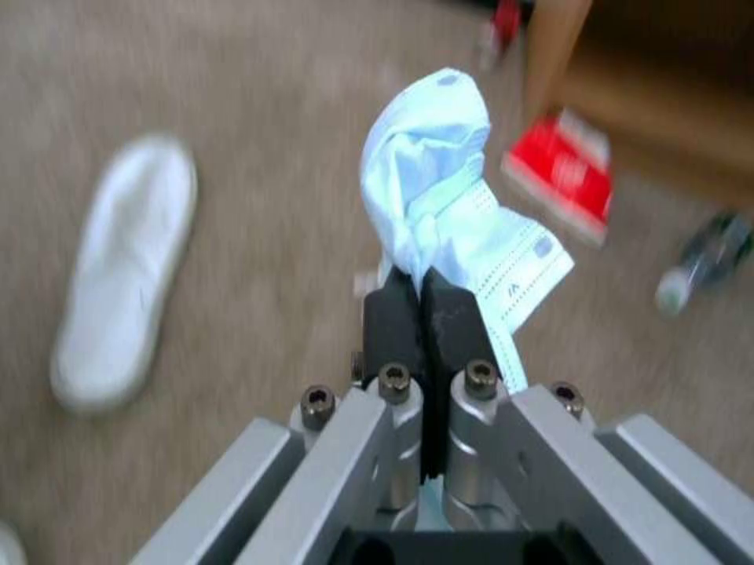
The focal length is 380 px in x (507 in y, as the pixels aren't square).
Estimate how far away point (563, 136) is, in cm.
61.2
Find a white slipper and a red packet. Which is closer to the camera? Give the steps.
White slipper: pixel (137, 228), depth ≈ 43.2 cm
Red packet: pixel (558, 162), depth ≈ 59.7 cm
Comparison: 43.2 < 59.7
Closer: white slipper
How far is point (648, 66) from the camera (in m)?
0.701
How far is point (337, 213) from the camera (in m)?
0.533
